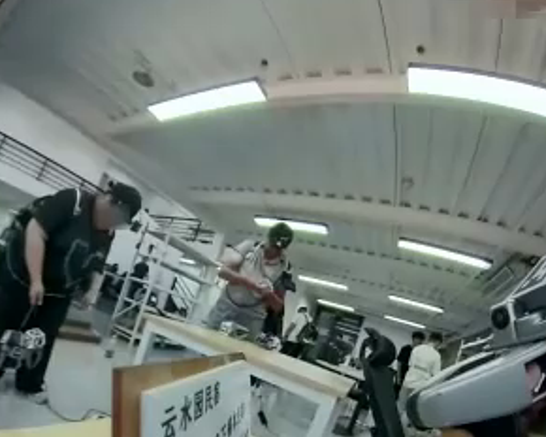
So how far is the point at (x=304, y=127) from the point at (x=238, y=127)? Measure in metres. Number only.
0.71
How far away does the point at (x=64, y=257) sit from the point where this was shot? Measure in metres. Number only.
1.22
From this vantage point, how far off is the point at (x=238, y=127)? Measure in metres. Number only.
3.23
